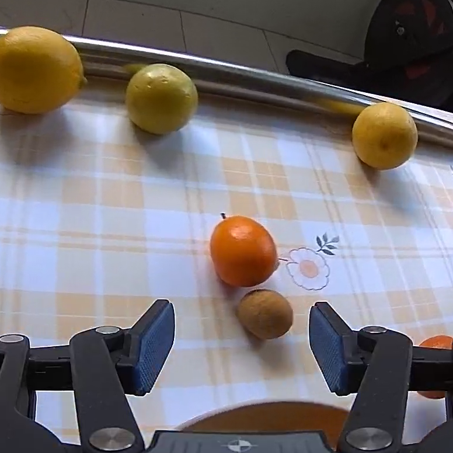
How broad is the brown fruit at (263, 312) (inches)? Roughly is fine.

1

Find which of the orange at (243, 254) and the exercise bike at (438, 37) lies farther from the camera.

exercise bike

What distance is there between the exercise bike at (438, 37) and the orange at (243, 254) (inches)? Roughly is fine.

43

